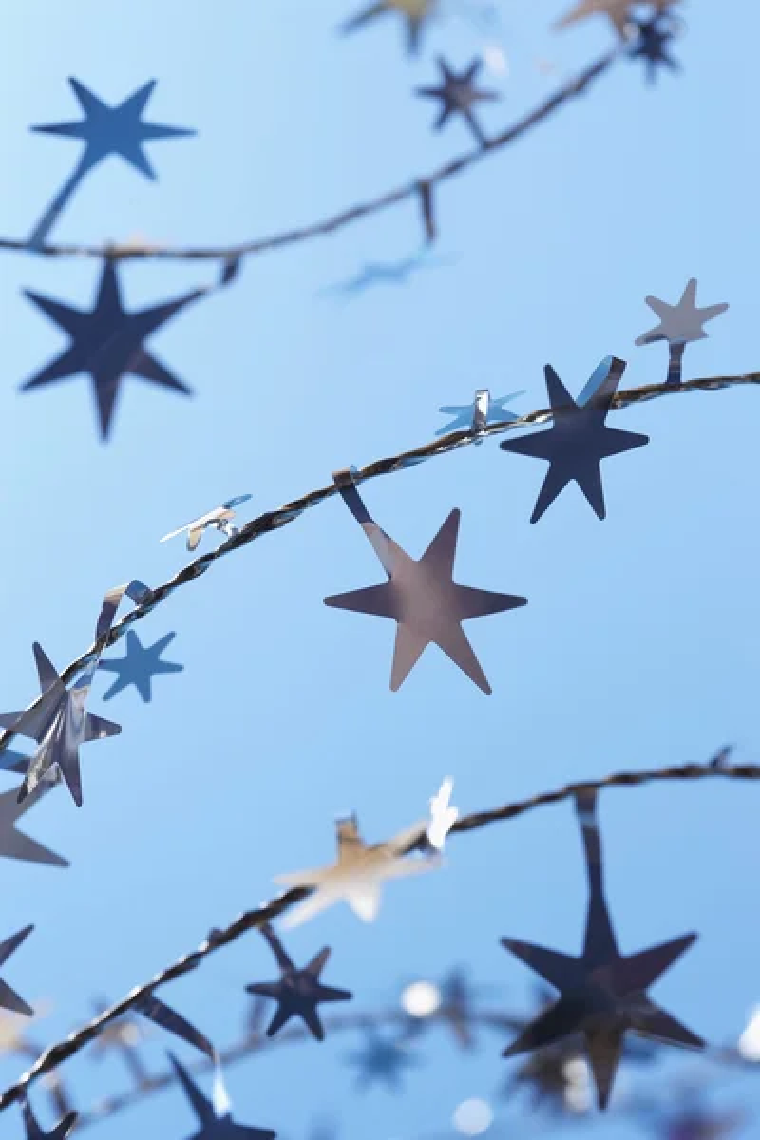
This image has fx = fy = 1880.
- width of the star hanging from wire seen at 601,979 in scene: 24 millimetres
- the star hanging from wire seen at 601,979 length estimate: 39 millimetres
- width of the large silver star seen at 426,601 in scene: 29 millimetres
